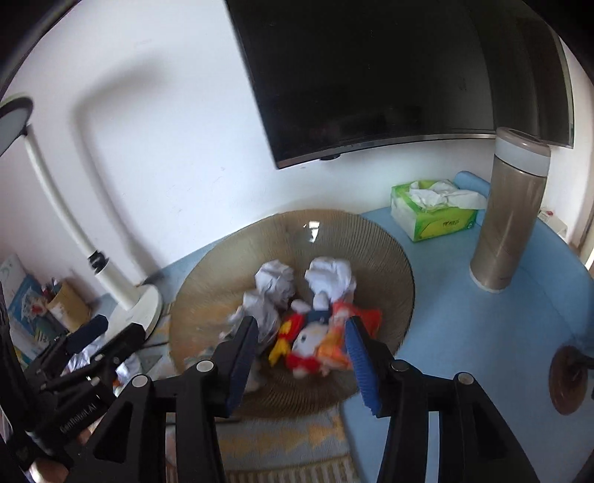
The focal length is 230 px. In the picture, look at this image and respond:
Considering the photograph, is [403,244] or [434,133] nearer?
[434,133]

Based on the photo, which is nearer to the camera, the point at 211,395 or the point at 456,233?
the point at 211,395

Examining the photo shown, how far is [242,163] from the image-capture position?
324 millimetres

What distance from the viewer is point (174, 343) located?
213mm

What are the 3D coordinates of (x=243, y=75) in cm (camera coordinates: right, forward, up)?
(-7.8, 23.5, 26.4)

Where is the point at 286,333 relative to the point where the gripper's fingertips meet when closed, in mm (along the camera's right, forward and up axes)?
(-15, 105, -39)

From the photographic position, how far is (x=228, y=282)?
317mm

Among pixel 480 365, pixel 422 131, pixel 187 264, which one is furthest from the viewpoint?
pixel 187 264

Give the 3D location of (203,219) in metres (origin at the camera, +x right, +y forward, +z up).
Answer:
(-0.168, 0.371, 0.075)

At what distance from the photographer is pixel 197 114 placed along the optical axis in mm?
259

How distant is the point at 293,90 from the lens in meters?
0.19

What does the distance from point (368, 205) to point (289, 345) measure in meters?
0.30

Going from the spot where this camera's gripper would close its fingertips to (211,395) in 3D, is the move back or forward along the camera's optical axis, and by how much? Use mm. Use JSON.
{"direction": "back", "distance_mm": 66}

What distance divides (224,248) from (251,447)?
261mm

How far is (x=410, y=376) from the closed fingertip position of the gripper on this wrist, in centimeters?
7.4

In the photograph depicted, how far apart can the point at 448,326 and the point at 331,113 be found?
0.899 feet

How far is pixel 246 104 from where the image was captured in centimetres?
26.6

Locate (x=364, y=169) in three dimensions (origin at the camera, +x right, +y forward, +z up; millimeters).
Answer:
(113, 362, 161)

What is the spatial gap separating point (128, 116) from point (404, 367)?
42.9cm

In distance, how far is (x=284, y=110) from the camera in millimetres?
199

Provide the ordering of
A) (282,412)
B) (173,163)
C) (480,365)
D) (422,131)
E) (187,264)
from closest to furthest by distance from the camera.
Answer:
(282,412)
(480,365)
(422,131)
(173,163)
(187,264)

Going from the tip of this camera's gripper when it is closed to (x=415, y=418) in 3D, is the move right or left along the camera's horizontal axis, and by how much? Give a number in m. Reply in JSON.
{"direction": "right", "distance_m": 0.032}

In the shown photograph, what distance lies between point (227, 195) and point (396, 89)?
0.972ft

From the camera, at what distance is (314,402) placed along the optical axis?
15.6cm

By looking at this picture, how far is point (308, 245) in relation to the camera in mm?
323

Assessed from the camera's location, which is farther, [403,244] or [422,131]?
[403,244]

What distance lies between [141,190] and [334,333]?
370 millimetres
